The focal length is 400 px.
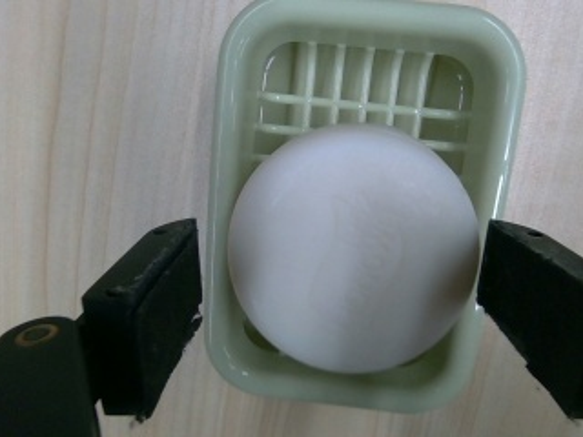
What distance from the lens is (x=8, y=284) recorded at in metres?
0.17

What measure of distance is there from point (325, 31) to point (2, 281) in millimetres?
162

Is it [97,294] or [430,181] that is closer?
[97,294]

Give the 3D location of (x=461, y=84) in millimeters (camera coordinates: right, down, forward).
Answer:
(55, -43, 124)

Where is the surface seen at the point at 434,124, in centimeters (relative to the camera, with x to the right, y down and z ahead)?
(4.6, -3.0, 12.4)

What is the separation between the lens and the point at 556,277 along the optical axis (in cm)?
7.0

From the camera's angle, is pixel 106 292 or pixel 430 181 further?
pixel 430 181

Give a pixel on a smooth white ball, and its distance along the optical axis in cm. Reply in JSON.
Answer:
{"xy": [354, 248], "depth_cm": 9.4}

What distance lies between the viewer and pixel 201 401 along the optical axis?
6.61 inches

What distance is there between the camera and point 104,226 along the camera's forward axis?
15.7 cm

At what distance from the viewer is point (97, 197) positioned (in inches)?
6.12

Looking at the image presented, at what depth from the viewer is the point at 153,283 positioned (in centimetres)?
7.2

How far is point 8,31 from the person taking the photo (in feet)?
0.48

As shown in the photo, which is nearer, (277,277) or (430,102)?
(277,277)

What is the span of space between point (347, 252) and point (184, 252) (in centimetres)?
3.7

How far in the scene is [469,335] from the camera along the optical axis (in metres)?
0.12

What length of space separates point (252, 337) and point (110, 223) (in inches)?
2.86

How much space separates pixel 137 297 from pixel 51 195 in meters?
0.12
